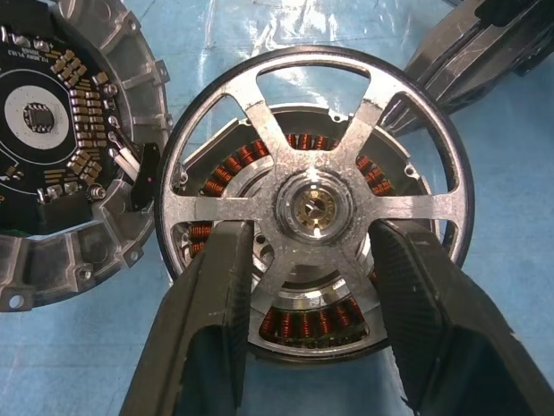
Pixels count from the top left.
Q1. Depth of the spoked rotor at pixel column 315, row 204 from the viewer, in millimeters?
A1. 93

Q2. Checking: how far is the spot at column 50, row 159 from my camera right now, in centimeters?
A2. 9.2

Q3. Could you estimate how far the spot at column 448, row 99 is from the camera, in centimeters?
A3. 12.9

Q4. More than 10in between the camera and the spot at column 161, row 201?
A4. No

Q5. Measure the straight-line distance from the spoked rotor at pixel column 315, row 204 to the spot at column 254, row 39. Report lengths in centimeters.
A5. 14.1

